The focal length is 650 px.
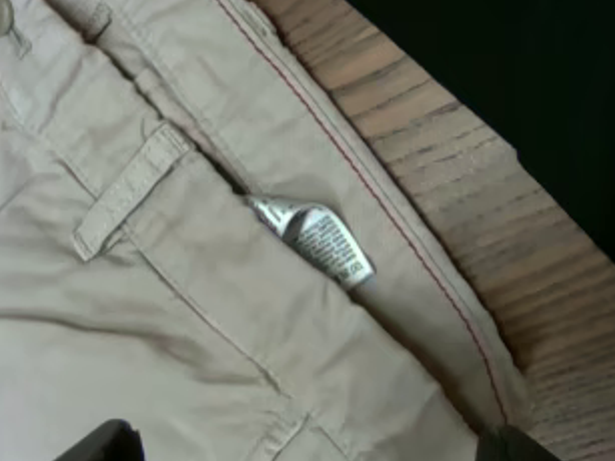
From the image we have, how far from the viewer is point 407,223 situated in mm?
195

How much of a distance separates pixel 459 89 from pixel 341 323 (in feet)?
0.254

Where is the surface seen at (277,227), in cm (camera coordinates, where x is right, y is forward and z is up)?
(-0.9, 20.6, 0.1)

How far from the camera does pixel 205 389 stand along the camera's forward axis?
0.224 metres

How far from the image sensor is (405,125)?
7.61 inches

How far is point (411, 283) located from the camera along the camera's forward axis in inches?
7.70

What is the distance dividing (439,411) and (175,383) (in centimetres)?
9.2

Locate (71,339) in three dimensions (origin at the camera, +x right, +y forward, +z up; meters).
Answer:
(-0.087, 0.239, -0.040)

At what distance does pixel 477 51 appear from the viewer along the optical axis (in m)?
0.177

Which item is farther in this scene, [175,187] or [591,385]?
[175,187]

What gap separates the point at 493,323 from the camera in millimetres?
191

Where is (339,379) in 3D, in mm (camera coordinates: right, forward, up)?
(10, 201, -46)

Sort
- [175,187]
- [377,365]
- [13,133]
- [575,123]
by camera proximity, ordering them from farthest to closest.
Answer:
[13,133]
[175,187]
[377,365]
[575,123]

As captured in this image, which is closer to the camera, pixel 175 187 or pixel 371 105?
pixel 371 105

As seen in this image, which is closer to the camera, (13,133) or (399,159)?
(399,159)

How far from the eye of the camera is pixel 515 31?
0.558ft

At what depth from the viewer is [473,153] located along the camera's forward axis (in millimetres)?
187

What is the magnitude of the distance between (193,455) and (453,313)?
105 millimetres

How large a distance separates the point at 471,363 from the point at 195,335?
0.092m

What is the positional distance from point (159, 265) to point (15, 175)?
6.9cm

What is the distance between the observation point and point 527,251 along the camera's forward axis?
0.185m

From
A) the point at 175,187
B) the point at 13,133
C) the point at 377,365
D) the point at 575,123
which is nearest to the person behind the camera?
the point at 575,123

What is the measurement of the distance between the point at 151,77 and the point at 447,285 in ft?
0.389
